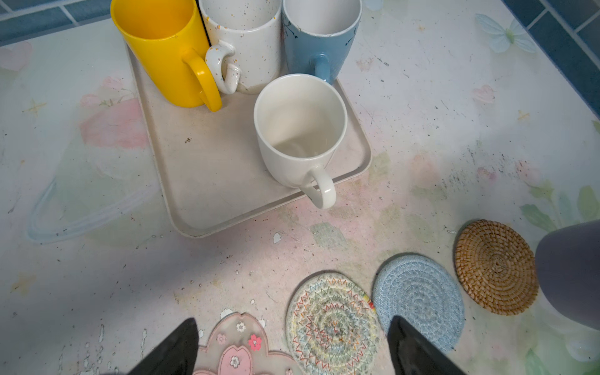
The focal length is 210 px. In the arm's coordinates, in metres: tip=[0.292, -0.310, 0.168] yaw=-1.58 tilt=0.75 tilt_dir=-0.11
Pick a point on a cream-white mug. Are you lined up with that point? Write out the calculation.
Cream-white mug: pixel (230, 18)
Spot straight below the gripper: (278, 290)
Error right in the picture ≈ -0.064 m
Error up in the picture ≈ 0.300 m
Picture right, in the arm's axes = (cos(yaw), sin(yaw)) = (cos(-1.58), sin(-1.58)) = (-0.009, -1.000)
Picture up, in the arm's axes = (-sin(yaw), cos(yaw)) = (1.000, -0.009)
Move = error right · picture right + error up · picture up = -0.064 · (-0.009, -1.000) + 0.300 · (1.000, -0.009) = (0.301, 0.061) m
Target = tip + move = (0.292, -0.310) + (0.301, 0.061) = (0.593, -0.249) m
Distance to move = √(0.301² + 0.061²) = 0.307 m
Lined up (within 0.02 m)? 0.307 ≥ 0.02, so no
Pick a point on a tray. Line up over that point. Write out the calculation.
Tray: pixel (217, 182)
Spot straight below the gripper: (278, 290)
Error right in the picture ≈ -0.079 m
Error up in the picture ≈ 0.123 m
Picture right, in the arm's axes = (cos(yaw), sin(yaw)) = (cos(-1.58), sin(-1.58)) = (-0.009, -1.000)
Picture up, in the arm's axes = (-sin(yaw), cos(yaw)) = (1.000, -0.009)
Move = error right · picture right + error up · picture up = -0.079 · (-0.009, -1.000) + 0.123 · (1.000, -0.009) = (0.124, 0.078) m
Target = tip + move = (0.292, -0.310) + (0.124, 0.078) = (0.416, -0.232) m
Distance to move = √(0.124² + 0.078²) = 0.146 m
Lined up before the move (within 0.02 m)? 0.146 ≥ 0.02, so no
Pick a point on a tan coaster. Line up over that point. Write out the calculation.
Tan coaster: pixel (494, 259)
Spot straight below the gripper: (278, 290)
Error right in the picture ≈ 0.277 m
Error up in the picture ≈ 0.031 m
Picture right, in the arm's axes = (cos(yaw), sin(yaw)) = (cos(-1.58), sin(-1.58)) = (-0.009, -1.000)
Picture up, in the arm's axes = (-sin(yaw), cos(yaw)) = (1.000, -0.009)
Move = error right · picture right + error up · picture up = 0.277 · (-0.009, -1.000) + 0.031 · (1.000, -0.009) = (0.029, -0.277) m
Target = tip + move = (0.292, -0.310) + (0.029, -0.277) = (0.321, -0.587) m
Distance to move = √(0.029² + (-0.277)²) = 0.279 m
Lined up before the move (within 0.02 m)? 0.279 ≥ 0.02, so no
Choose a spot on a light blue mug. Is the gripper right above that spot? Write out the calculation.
Light blue mug: pixel (319, 22)
Spot straight below the gripper: (278, 290)
Error right in the picture ≈ 0.043 m
Error up in the picture ≈ 0.276 m
Picture right, in the arm's axes = (cos(yaw), sin(yaw)) = (cos(-1.58), sin(-1.58)) = (-0.009, -1.000)
Picture up, in the arm's axes = (-sin(yaw), cos(yaw)) = (1.000, -0.009)
Move = error right · picture right + error up · picture up = 0.043 · (-0.009, -1.000) + 0.276 · (1.000, -0.009) = (0.276, -0.045) m
Target = tip + move = (0.292, -0.310) + (0.276, -0.045) = (0.568, -0.355) m
Distance to move = √(0.276² + (-0.045)²) = 0.280 m
Lined up (within 0.02 m)? 0.280 ≥ 0.02, so no
